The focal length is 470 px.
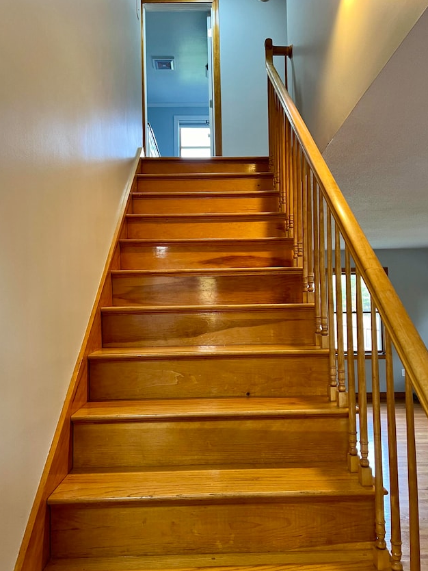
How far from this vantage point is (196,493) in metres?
1.40

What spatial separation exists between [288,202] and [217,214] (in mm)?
424

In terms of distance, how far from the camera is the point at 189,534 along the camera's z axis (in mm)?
1409

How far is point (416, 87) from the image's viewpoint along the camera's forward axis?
170 cm

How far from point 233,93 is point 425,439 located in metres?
3.89

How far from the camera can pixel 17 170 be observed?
1206 millimetres

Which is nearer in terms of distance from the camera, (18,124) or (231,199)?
(18,124)

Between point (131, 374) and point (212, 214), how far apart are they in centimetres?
125

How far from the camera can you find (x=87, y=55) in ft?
6.48

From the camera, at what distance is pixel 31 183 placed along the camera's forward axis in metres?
1.29

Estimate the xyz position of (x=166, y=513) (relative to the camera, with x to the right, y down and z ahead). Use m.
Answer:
(-0.14, 0.68, 1.40)

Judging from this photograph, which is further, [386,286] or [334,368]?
[334,368]

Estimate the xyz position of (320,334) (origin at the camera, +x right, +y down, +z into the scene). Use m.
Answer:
(0.44, 0.20, 1.93)

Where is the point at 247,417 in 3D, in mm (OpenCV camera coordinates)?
(117, 454, 1621)

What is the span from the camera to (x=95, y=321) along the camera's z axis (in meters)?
1.97

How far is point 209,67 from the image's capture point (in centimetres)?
505

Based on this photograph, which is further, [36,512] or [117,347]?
[117,347]

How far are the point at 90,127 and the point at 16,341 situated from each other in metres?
1.11

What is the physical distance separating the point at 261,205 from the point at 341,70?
0.97 m

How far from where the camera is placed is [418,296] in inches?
251

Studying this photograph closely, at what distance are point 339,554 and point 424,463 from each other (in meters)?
2.66

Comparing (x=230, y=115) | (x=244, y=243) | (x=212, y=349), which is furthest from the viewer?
(x=230, y=115)

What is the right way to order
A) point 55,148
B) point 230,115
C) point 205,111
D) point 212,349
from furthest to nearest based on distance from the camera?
point 205,111 > point 230,115 > point 212,349 > point 55,148
